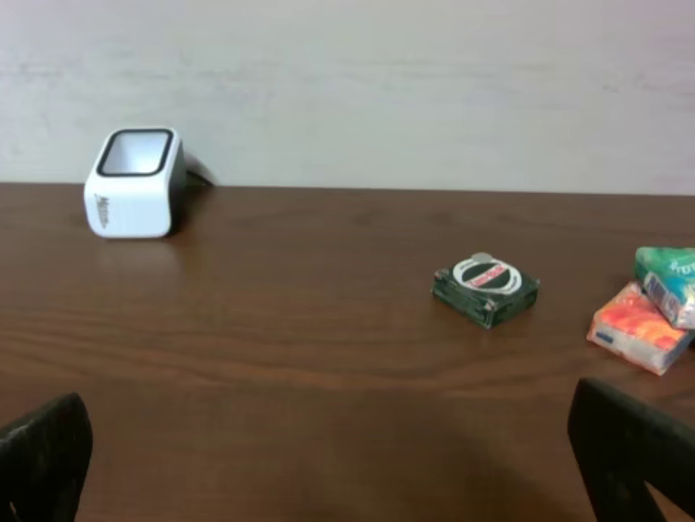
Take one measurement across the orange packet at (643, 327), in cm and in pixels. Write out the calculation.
Physical size ≈ 4.3 cm
Edges: (618, 355), (658, 311)
Apparent size = √((658 − 618)² + (355 − 311)²) = 59 px
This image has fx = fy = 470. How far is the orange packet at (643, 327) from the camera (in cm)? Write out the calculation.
Distance = focal length × physical size / apparent size = 470 × 4.3 / 59 = 34.3 cm
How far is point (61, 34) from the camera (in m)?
0.550
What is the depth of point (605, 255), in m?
0.471
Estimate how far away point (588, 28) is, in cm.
50.9
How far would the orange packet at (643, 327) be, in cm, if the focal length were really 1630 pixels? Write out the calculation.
Distance = focal length × physical size / apparent size = 1630 × 4.3 / 59 = 118.8 cm
